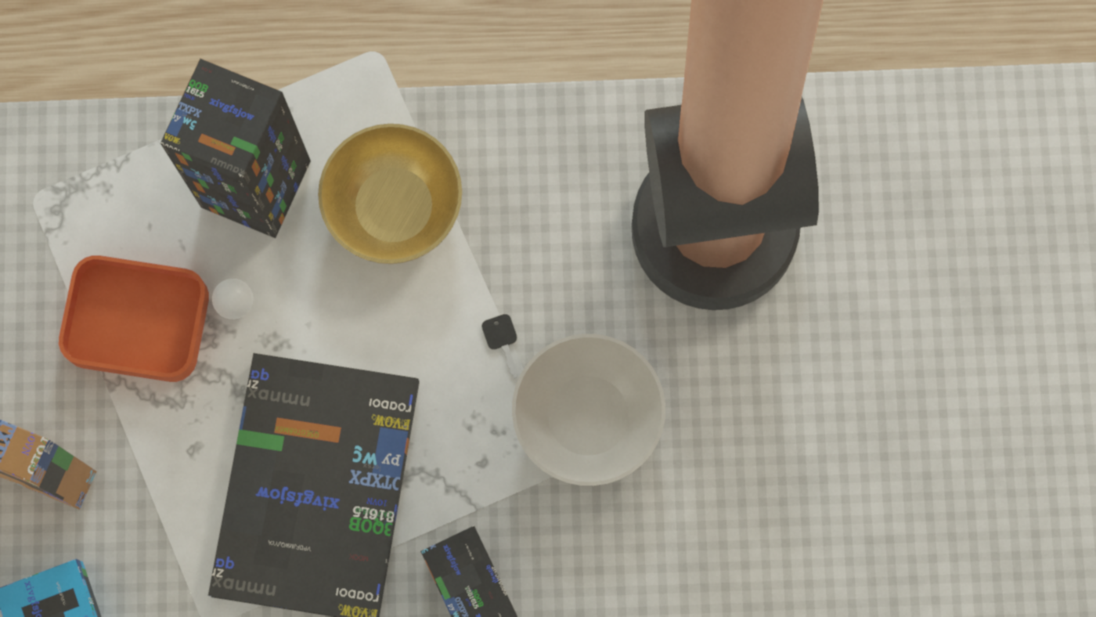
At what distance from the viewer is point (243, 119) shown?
1.725 m

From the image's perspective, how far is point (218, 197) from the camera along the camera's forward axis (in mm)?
1836

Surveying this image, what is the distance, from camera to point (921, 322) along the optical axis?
74.38 inches

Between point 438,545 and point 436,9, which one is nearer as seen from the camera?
point 438,545

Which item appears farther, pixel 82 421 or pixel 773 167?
pixel 82 421

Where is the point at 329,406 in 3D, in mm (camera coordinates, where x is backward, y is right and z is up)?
(-1862, -178, -80)

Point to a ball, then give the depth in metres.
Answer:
(232, 298), 1.864 metres

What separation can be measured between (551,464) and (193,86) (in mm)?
417

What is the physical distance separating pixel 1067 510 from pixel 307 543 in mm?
618

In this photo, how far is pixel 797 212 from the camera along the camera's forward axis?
1684mm

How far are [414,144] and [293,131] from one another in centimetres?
12.5

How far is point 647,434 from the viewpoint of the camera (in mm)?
1850

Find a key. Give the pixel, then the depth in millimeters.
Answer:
[501, 337], 1886 millimeters

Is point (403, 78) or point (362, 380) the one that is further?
point (403, 78)

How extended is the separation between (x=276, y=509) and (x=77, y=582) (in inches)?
6.62

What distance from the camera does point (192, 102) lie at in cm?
172.8

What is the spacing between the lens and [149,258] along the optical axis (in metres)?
1.906

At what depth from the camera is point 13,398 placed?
1883mm

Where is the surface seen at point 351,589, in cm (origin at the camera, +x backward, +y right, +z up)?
(-183.1, -15.8, -22.6)
